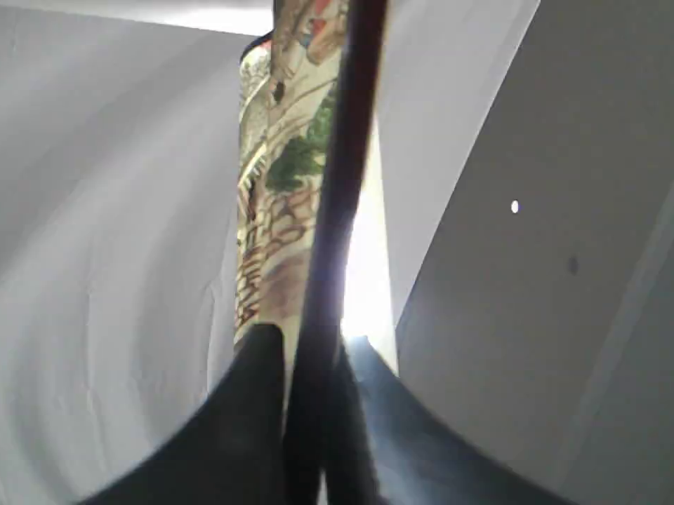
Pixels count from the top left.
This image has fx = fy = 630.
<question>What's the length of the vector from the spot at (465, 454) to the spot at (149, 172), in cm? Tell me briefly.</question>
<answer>The distance separating the spot at (465, 454) and the spot at (149, 172) is roughly 114.8 centimetres.</answer>
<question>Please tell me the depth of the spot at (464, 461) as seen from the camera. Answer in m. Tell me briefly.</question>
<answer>The estimated depth of the spot at (464, 461) from the camera is 0.072 metres.</answer>
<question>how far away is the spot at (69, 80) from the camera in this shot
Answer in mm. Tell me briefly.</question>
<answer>Relative to the camera, the spot at (69, 80) sits at a depth of 978 millimetres.</answer>
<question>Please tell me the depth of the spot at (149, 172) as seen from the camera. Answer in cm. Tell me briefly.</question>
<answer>In camera coordinates, the spot at (149, 172) has a depth of 115.0 centimetres.</answer>
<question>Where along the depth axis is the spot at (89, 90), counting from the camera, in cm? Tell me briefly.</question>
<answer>The z-distance from the camera to the spot at (89, 90) is 100.6 centimetres.</answer>
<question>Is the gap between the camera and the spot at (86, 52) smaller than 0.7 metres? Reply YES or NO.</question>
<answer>NO.</answer>
